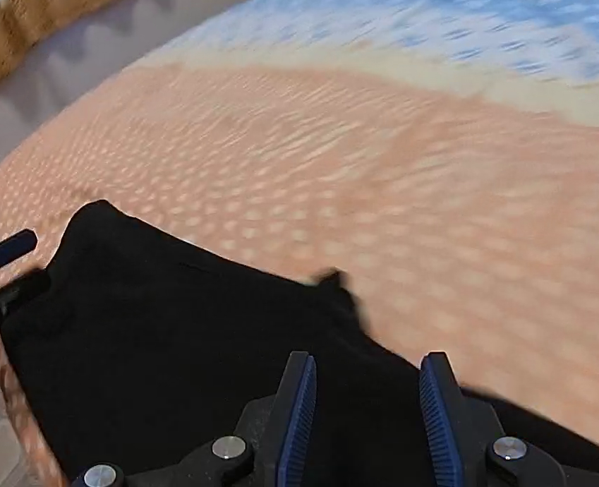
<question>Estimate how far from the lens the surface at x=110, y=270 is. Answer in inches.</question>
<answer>The camera is 11.0 in from the surface at x=110, y=270.</answer>
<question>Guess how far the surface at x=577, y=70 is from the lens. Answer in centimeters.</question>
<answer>Looks like 32.9 cm.</answer>
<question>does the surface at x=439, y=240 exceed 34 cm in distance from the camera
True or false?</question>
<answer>False</answer>
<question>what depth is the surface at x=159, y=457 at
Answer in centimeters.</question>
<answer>It's about 17.0 cm away.</answer>
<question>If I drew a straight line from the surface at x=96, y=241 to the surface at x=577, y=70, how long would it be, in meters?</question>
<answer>Around 0.450 m, point to point.</answer>
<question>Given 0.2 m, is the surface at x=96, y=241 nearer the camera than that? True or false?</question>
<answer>False</answer>
